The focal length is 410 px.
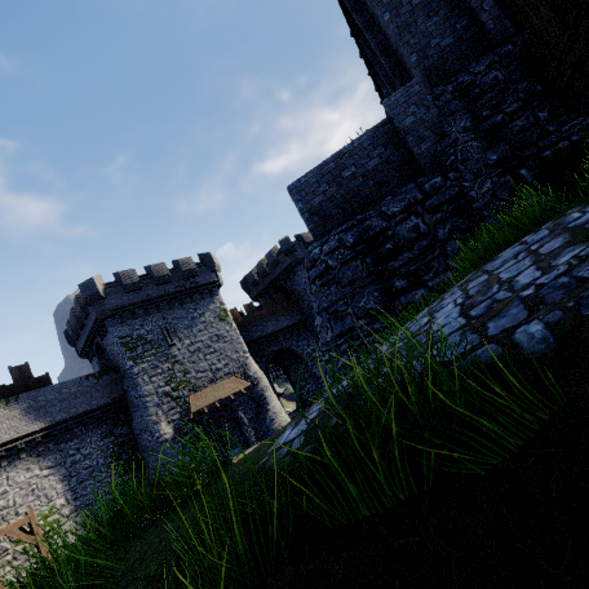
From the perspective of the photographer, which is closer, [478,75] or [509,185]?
[509,185]

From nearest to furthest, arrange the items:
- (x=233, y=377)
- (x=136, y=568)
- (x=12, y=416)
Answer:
(x=136, y=568), (x=12, y=416), (x=233, y=377)

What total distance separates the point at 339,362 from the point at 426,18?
31.0 feet

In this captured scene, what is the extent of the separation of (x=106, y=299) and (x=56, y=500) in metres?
13.7

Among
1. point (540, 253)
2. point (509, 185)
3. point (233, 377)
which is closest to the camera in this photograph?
point (540, 253)

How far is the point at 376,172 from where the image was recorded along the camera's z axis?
10.5m

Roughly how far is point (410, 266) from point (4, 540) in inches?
1115

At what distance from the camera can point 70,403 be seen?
98.1 feet

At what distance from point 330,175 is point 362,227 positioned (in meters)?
2.01

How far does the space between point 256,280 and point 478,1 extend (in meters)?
41.8

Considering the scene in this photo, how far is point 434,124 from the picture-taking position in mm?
9670

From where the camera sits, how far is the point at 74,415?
29680mm

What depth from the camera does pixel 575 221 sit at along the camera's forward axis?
328cm

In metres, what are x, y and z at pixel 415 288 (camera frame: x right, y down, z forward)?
(2.76, -0.14, 9.23)

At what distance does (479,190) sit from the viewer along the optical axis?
29.0 feet

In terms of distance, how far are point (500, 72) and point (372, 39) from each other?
532 centimetres

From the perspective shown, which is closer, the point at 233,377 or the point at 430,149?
the point at 430,149

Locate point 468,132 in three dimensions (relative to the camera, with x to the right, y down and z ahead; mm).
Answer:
(4074, -3793, 9302)

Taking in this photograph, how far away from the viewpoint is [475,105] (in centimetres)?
957

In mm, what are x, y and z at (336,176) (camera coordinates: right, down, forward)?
(1142, -3167, 10908)

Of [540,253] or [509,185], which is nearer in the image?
[540,253]

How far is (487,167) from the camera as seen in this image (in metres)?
8.88

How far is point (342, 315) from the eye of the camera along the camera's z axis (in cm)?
937
